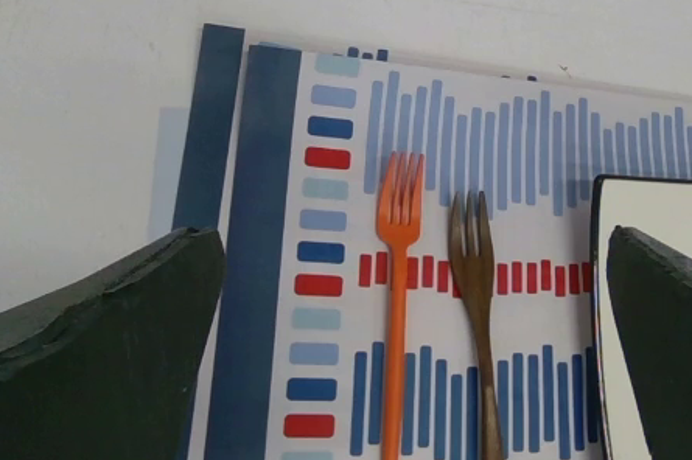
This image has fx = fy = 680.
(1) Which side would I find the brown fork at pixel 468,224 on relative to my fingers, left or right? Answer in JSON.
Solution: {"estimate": "right"}
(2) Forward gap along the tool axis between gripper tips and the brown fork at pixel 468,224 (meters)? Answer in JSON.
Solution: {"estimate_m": 0.124}
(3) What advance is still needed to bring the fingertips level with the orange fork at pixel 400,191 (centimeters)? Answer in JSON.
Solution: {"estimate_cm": 13.5}
